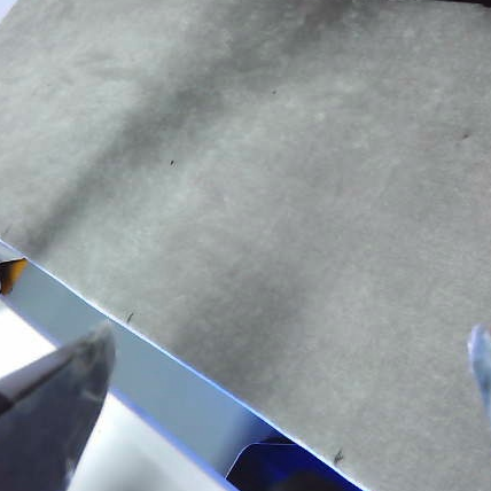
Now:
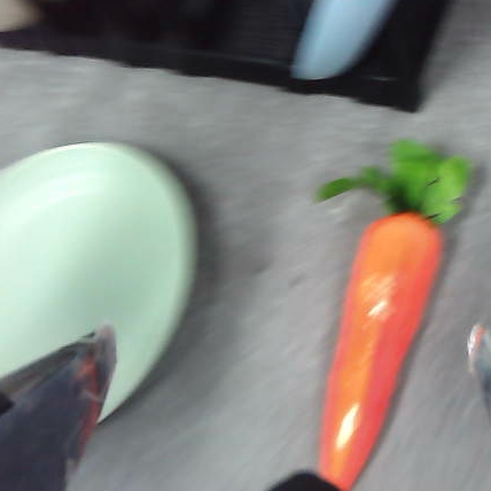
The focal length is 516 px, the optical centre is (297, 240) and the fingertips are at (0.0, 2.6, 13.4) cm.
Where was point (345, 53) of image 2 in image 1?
out of view
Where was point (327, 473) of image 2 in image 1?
out of view
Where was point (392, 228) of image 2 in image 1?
out of view
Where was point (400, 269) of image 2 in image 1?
out of view
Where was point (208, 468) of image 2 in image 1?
[424, 265]
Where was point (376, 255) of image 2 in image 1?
out of view
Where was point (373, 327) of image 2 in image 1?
out of view
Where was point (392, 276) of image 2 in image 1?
out of view
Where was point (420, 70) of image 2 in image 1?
out of view
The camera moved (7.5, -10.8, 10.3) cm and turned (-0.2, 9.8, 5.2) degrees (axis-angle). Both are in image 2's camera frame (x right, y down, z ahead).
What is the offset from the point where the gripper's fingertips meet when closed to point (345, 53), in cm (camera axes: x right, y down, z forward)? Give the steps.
Same point in image 1: out of view, so can't triangulate
Depth ≈ 27.9 cm
Right of the camera = (x − centre x) × depth / focal length = (345 − 297) × 27.9 / 516 = 2.6 cm
Down from the camera = (y − centre y) × depth / focal length = (53 − 240) × 27.9 / 516 = -10.1 cm
From the fingertips = (right, down, depth) − fingertips = (2.6, -10.1, 27.9) − (0.0, 2.6, 13.4) = (2.6, -12.7, 14.5) cm
Would closing now pinch that exact spot? no
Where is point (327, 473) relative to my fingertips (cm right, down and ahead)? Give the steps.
Same point in image 1: out of view, so can't triangulate
Depth ≈ 25.0 cm
Right of the camera = (x − centre x) × depth / focal length = (327 − 297) × 25.0 / 516 = 1.5 cm
Down from the camera = (y − centre y) × depth / focal length = (473 − 240) × 25.0 / 516 = 11.3 cm
From the fingertips = (right, down, depth) − fingertips = (1.5, 11.3, 25.0) − (0.0, 2.6, 13.4) = (1.5, 8.7, 11.6) cm
Would closing now pinch that exact spot? no
